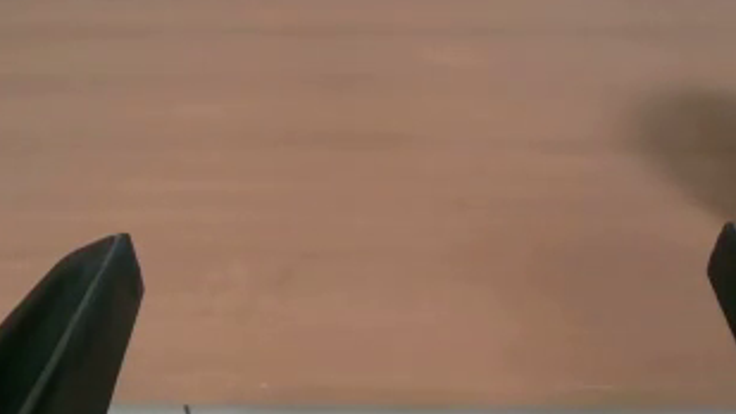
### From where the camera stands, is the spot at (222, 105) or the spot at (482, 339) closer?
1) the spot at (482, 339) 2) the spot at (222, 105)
1

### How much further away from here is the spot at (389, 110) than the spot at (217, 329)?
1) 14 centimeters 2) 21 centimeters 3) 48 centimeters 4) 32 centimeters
2

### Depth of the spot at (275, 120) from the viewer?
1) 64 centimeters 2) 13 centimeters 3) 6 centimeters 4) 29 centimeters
1

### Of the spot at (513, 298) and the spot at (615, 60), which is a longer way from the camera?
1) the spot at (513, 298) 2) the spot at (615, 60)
2

